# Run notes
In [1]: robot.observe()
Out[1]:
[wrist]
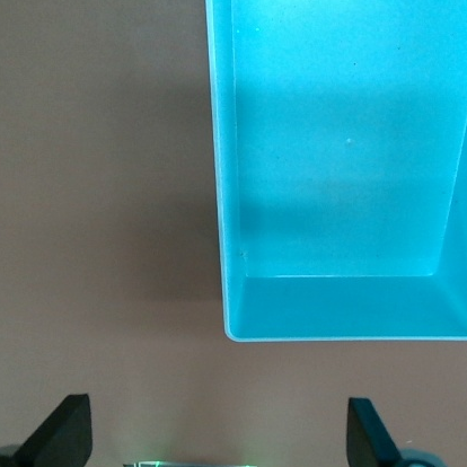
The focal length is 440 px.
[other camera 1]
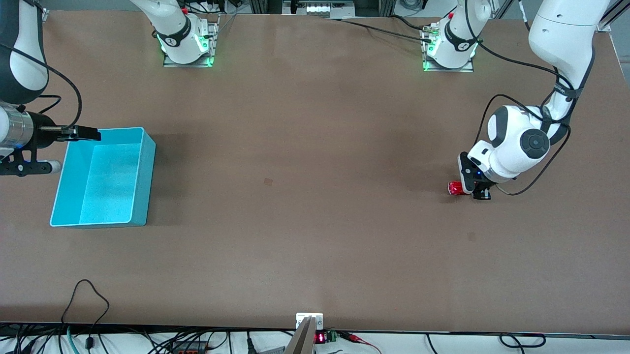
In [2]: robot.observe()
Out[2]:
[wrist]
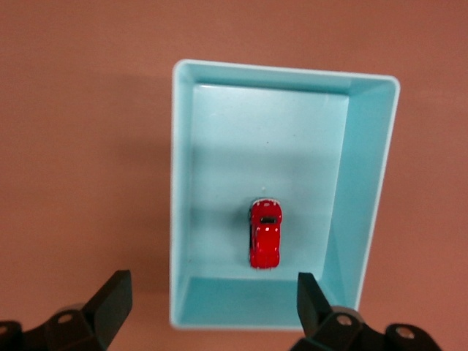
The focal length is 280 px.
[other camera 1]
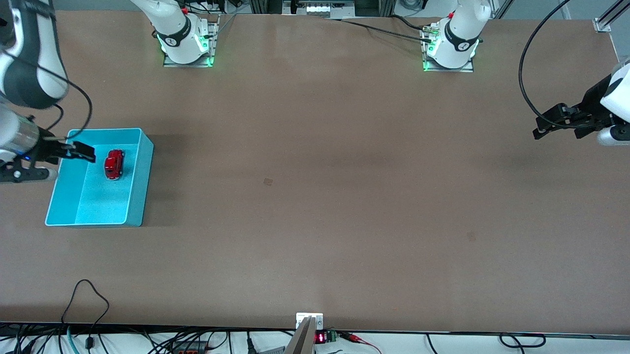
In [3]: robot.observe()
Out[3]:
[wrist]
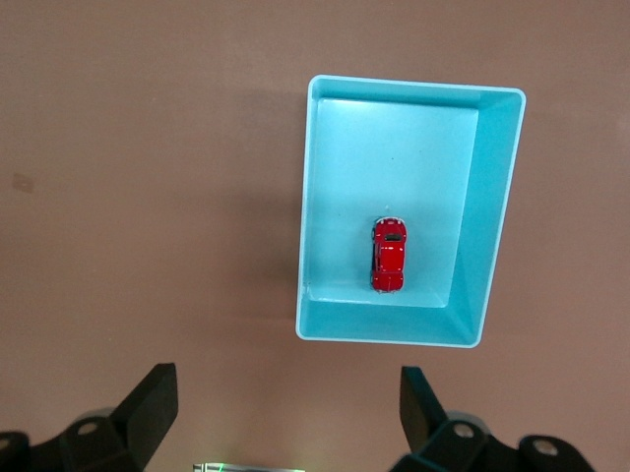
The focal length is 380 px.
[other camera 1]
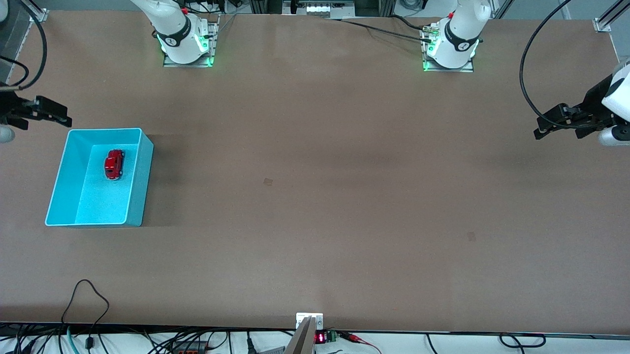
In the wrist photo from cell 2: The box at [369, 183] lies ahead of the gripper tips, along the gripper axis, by 7.3 inches.
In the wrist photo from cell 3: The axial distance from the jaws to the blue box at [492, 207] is 12.5 inches.
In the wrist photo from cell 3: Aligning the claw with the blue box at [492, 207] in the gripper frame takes 9.2 inches right and 2.4 inches up.
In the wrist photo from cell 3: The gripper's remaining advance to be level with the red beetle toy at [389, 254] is 14.3 inches.
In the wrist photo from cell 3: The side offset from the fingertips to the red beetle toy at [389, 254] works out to 4.5 inches right.
